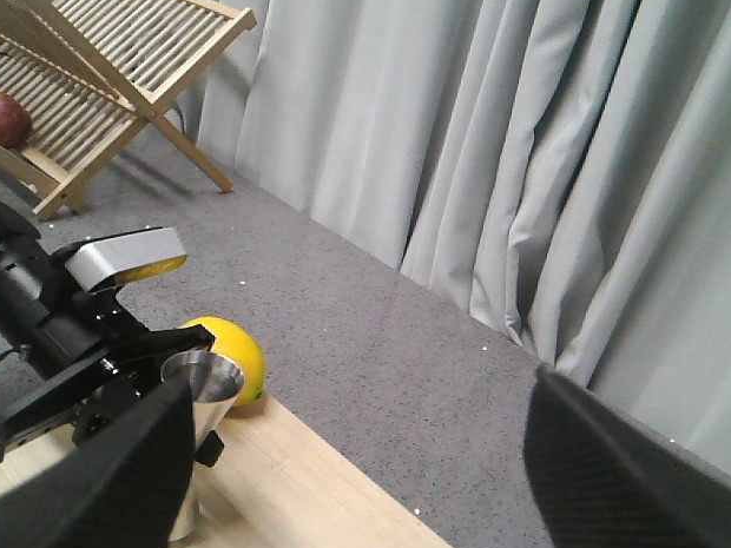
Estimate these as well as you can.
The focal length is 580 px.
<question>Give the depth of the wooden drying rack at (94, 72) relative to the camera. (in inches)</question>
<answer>27 inches</answer>
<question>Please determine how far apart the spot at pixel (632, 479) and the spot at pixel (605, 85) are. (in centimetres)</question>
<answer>57 centimetres</answer>
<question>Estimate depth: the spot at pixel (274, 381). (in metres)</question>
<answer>0.56 metres</answer>
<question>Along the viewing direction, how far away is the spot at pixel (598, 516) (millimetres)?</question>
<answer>87 millimetres</answer>
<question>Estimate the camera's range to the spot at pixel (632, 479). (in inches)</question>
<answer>3 inches</answer>
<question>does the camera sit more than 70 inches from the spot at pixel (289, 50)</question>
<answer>no</answer>
